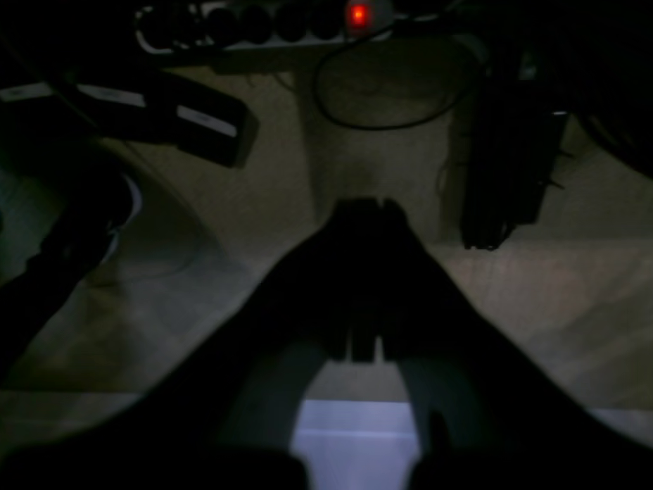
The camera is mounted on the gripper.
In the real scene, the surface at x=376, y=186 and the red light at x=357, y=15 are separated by 12.9 inches, point to point.
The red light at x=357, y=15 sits 19.4 inches from the camera.
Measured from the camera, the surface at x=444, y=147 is 27.1 inches away.
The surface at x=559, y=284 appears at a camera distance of 33.2 inches.
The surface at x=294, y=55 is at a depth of 25.0 inches.
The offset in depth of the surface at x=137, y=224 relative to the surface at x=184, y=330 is -9.2 inches.
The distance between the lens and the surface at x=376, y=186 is 29.9 inches.
